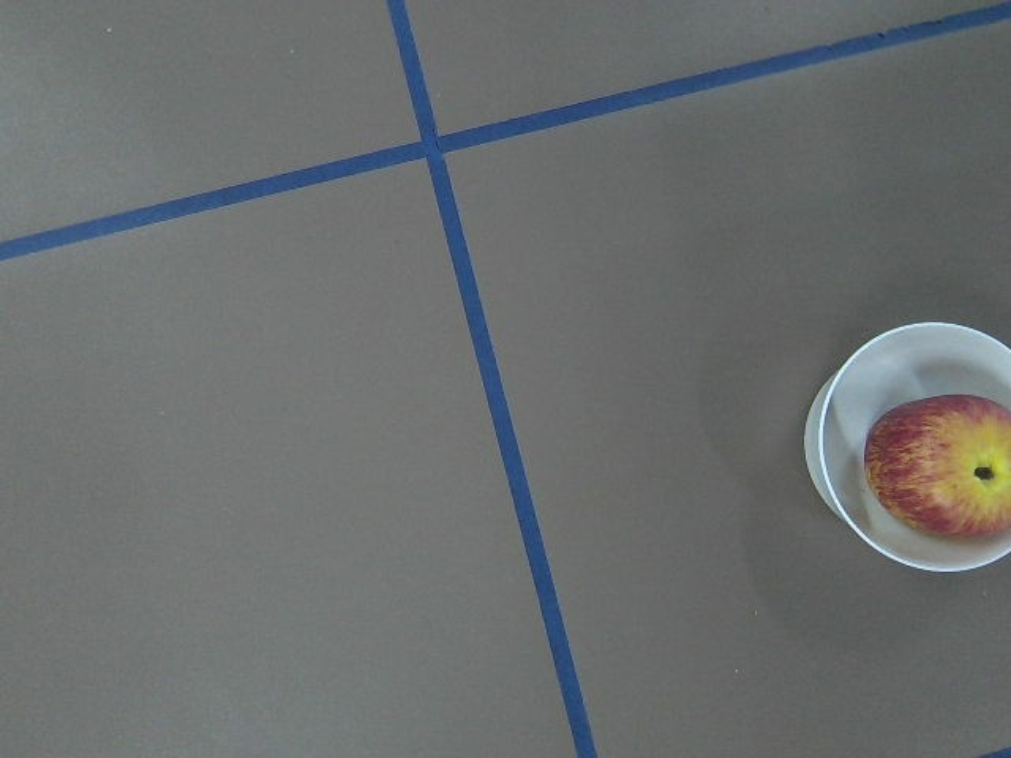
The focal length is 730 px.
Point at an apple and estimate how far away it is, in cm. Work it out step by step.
Location: (935, 450)
Edge pixels: (937, 397), (937, 532)
Apparent span = 532 - 397 = 135 px
Actual span ~ 6.3 cm
Depth = focal length * actual span / apparent span = 730 * 6.3 / 135 = 34.1 cm
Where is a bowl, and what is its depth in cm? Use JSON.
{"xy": [913, 362], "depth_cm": 39.4}
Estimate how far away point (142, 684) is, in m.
0.382
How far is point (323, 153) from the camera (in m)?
0.408
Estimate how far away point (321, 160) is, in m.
0.408
